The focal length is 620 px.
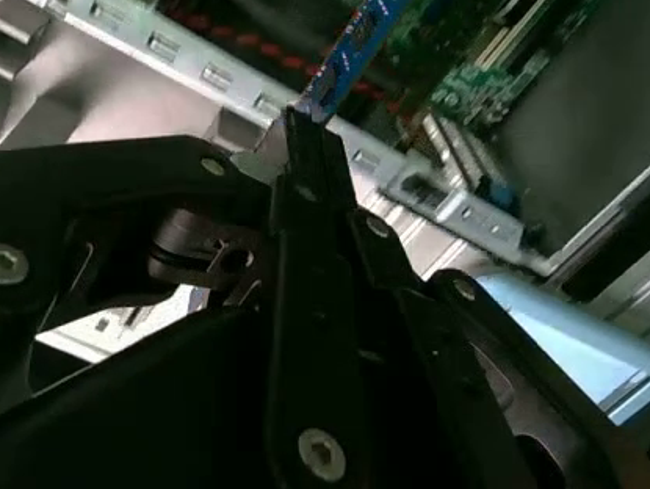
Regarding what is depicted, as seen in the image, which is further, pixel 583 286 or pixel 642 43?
pixel 642 43

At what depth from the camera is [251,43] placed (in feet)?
0.727

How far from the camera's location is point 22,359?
0.073 m

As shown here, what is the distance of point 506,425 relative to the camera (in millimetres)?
89

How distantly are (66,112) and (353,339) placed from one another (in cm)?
36.1

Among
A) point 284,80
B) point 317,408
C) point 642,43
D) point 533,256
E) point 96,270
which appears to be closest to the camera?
point 317,408

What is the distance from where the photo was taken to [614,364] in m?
0.543

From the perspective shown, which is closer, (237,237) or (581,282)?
(237,237)

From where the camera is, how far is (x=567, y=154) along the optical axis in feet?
1.116

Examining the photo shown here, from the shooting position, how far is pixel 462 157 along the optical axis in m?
0.337

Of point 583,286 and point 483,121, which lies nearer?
point 583,286

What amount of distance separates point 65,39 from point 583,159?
0.307 metres

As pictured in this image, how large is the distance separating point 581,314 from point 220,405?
1.602 ft

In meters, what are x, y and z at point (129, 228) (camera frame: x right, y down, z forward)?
(-0.032, -0.003, 0.100)

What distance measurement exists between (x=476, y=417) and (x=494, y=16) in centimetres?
26.1

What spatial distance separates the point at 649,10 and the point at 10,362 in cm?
36.4

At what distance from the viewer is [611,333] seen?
0.526 meters

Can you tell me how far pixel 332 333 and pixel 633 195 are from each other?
0.729 ft

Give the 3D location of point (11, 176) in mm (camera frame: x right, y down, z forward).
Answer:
(-45, -10, 84)

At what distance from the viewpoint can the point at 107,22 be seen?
0.670ft

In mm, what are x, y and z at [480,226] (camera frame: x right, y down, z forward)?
(64, -8, 265)

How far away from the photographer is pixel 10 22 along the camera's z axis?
0.322 m

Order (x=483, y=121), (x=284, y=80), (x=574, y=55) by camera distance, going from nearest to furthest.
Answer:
(x=284, y=80) → (x=574, y=55) → (x=483, y=121)
